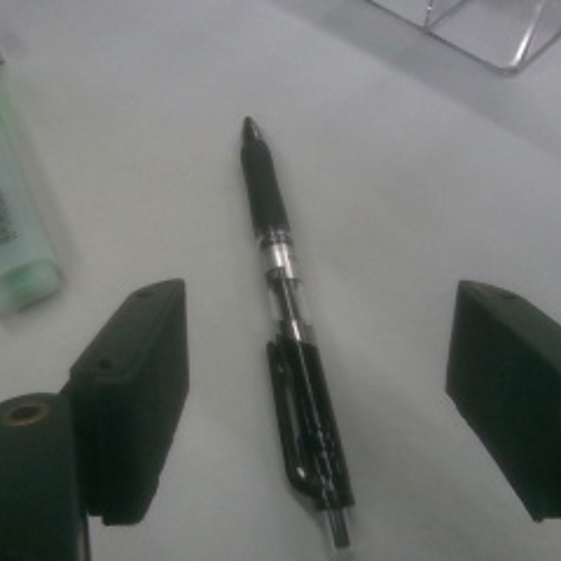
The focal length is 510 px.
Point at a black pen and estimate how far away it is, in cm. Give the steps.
Position in the image: (293, 326)
Opposite edges: (267, 343), (312, 333)
Apparent size = sqrt((312 - 267)**2 + (343 - 333)**2) = 46 px
True size ~ 1.4 cm
Distance = focal length * true size / apparent size = 510 * 1.4 / 46 = 15.5 cm
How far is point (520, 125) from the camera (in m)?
0.194
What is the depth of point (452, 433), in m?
0.142
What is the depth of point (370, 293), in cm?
16.4
